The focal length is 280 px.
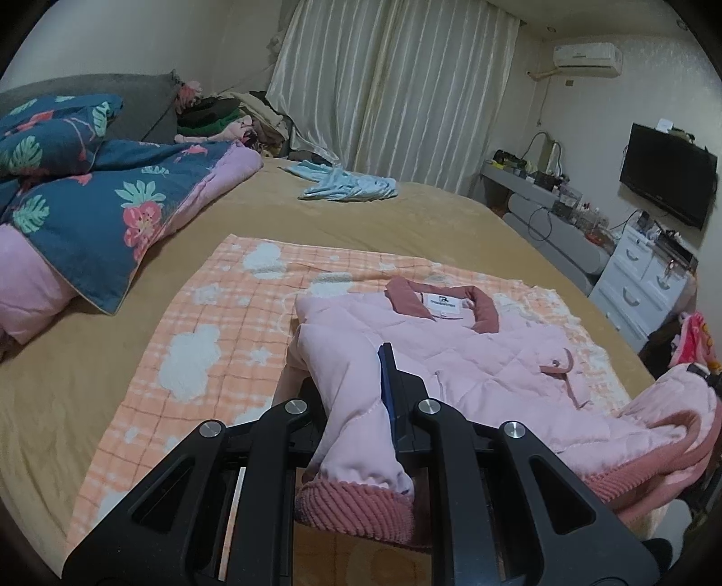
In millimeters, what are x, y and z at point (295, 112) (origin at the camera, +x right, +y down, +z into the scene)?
(-612, -1644, 2181)

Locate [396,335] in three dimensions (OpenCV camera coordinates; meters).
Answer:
(0.048, 0.066, 0.372)

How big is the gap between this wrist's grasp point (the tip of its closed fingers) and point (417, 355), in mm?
232

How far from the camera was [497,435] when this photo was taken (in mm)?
67

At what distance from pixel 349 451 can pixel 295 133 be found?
2.73m

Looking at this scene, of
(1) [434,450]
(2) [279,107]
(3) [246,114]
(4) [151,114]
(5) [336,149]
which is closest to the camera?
(1) [434,450]

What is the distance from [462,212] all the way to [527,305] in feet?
2.65

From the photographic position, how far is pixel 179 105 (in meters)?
1.30

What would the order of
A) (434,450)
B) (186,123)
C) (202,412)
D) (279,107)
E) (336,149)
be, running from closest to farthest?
(434,450) → (202,412) → (186,123) → (279,107) → (336,149)

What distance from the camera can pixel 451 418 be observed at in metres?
0.07

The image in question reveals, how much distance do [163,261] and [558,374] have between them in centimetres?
81.7

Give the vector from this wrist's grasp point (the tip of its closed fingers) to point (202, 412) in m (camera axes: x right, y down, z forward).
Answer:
(-0.197, 0.121, 0.150)

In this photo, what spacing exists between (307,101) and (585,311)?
103.46 inches

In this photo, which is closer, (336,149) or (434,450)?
(434,450)

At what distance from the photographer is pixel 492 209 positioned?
8.786 ft

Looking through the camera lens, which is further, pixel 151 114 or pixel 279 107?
pixel 279 107

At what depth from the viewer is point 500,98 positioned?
213.9 cm

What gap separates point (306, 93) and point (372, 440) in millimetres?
2780

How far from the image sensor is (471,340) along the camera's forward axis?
0.39m

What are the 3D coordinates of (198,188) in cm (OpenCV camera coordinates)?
(-46.7, -28.5, 66.8)

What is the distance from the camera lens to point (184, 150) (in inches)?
32.77

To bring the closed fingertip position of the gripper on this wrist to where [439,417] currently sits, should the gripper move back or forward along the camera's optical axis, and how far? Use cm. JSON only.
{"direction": "back", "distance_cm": 5.6}

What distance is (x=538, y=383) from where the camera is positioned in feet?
1.09

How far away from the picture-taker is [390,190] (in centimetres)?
122.2

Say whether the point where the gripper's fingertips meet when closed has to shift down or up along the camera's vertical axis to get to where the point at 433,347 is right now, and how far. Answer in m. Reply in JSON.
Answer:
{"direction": "down", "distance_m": 0.047}
